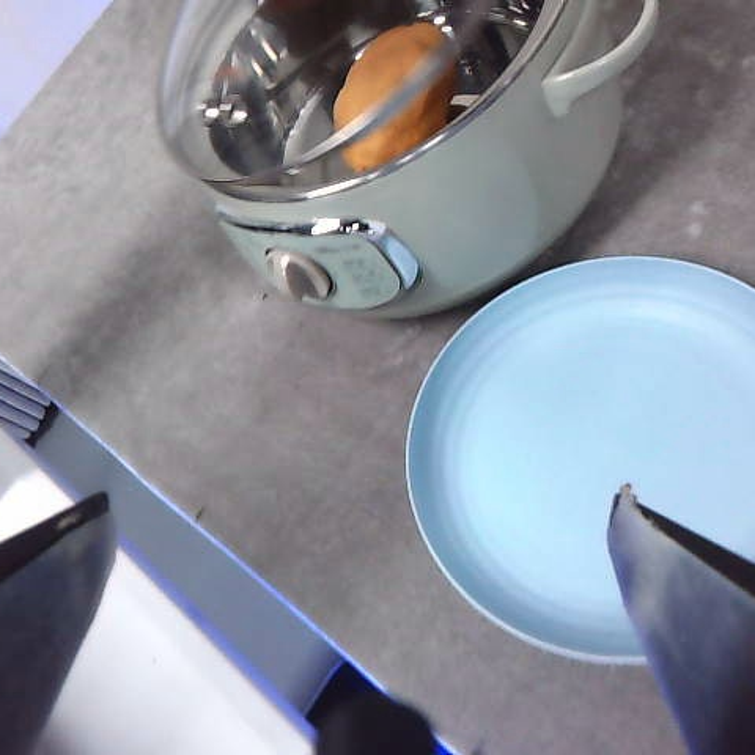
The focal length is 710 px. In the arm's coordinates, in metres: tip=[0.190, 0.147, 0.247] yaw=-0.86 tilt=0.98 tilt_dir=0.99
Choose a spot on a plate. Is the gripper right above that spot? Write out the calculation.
Plate: at (636, 449)
Going straight down, the gripper lands at: (558, 691)
Offset right in the image: about 0.055 m
Offset up in the image: about 0.105 m
Image right, in the arm's axes = (cos(yaw), sin(yaw)) = (cos(-0.86), sin(-0.86)) = (0.652, -0.758)
Image up, in the arm's axes = (-sin(yaw), cos(yaw)) = (0.758, 0.652)
Move = offset right * image right + offset up * image up = 0.055 * (0.652, -0.758) + 0.105 * (0.758, 0.652) = (0.115, 0.027) m
New position = tip + move = (0.190, 0.147) + (0.115, 0.027) = (0.305, 0.174) m
Length of the move = sqrt(0.115^2 + 0.027^2) = 0.118 m
Lined up (within 0.02 m)? 0.118 >= 0.02, so no
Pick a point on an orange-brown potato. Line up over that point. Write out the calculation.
Orange-brown potato: at (387, 88)
Going straight down, the gripper lands at: (558, 691)
Offset right in the image: about -0.034 m
Offset up in the image: about 0.292 m
Image right, in the arm's axes = (cos(yaw), sin(yaw)) = (cos(-0.86), sin(-0.86)) = (0.652, -0.758)
Image up, in the arm's axes = (-sin(yaw), cos(yaw)) = (0.758, 0.652)
Move = offset right * image right + offset up * image up = -0.034 * (0.652, -0.758) + 0.292 * (0.758, 0.652) = (0.199, 0.216) m
New position = tip + move = (0.190, 0.147) + (0.199, 0.216) = (0.389, 0.363) m
Length of the move = sqrt(0.199^2 + 0.216^2) = 0.294 m
Lined up before the move (within 0.02 m)? 0.294 >= 0.02, so no
